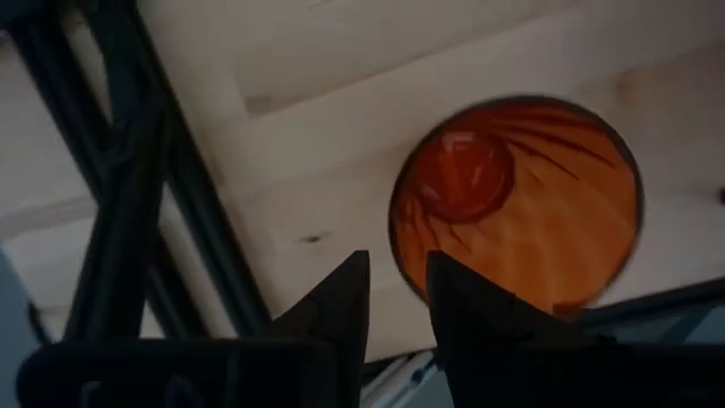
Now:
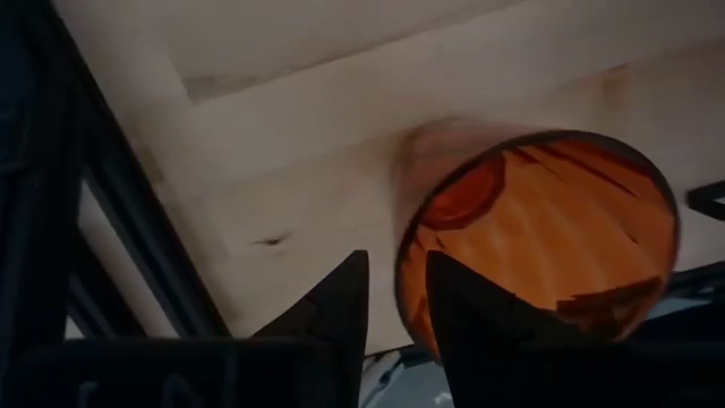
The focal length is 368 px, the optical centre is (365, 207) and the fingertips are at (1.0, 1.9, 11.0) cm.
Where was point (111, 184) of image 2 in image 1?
[185, 185]
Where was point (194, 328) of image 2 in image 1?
[245, 317]
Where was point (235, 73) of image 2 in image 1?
[285, 91]
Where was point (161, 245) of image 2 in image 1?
[221, 239]
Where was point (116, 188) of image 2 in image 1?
[188, 188]
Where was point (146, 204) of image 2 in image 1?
[211, 203]
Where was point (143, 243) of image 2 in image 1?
[207, 236]
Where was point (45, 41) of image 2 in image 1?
[148, 75]
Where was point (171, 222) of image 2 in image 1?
[230, 221]
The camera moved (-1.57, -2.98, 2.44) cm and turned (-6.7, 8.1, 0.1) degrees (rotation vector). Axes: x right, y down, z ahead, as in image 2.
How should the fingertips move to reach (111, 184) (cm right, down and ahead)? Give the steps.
Match in image 1: (185, 185)
Lens distortion: small
Corrected for the turn = (185, 185) rotated by (6.7, -8.1, -0.1) degrees = (112, 138)
Parallax in y = 138 - 184 = -46 px
Pixels from centre = 138 - 207 = -69 px
Depth = (focal length * move down - pixels from centre * move ahead) / parallax = (368 * (-2.98) - (-69) * 2.44) / (-46) = (-1096.64 - (-168.36)) / (-46) = -928.28 / (-46) = 20.2 cm
Right of the camera: about -14.1 cm
Down from the camera: about -1.3 cm
From the fingertips = (right, down, depth) - fingertips = (-14.1, -1.3, 20.2) - (1.0, 1.9, 11.0) = (-15.1, -3.2, 9.2) cm
Would closing now pinch that exact spot? no
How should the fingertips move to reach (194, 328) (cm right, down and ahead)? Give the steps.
Match in image 1: (245, 317)
Lens distortion: small
Corrected for the turn = (245, 317) rotated by (6.7, -8.1, -0.1) degrees = (189, 277)
Parallax in y = 277 - 328 = -51 px
Pixels from centre = 277 - 207 = 70 px
Depth = (focal length * move down - pixels from centre * move ahead) / parallax = (368 * (-2.98) - 70 * 2.44) / (-51) = (-1096.64 - 170.8) / (-51) = -1267.44 / (-51) = 24.9 cm
Right of the camera = (x - centre x) * depth / focal length = (194 - 365) * 24.9 / 368 = -11.6 cm
Down from the camera = (y - centre y) * depth / focal length = (328 - 207) * 24.9 / 368 = 8.2 cm
From the fingertips = (right, down, depth) - fingertips = (-11.6, 8.2, 24.9) - (1.0, 1.9, 11.0) = (-12.6, 6.3, 13.9) cm
Would closing now pinch that exact spot? no
